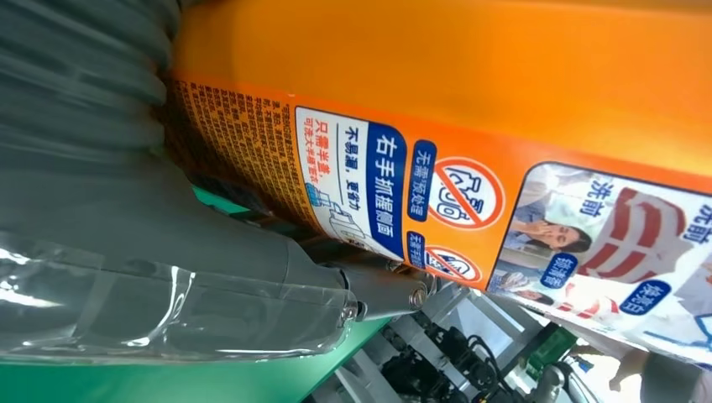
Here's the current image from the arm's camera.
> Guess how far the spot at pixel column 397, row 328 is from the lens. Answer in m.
About 1.383 m.
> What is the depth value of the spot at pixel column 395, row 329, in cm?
About 138.8 cm.
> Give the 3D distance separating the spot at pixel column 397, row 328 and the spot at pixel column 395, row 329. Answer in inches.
About 0.4 in.
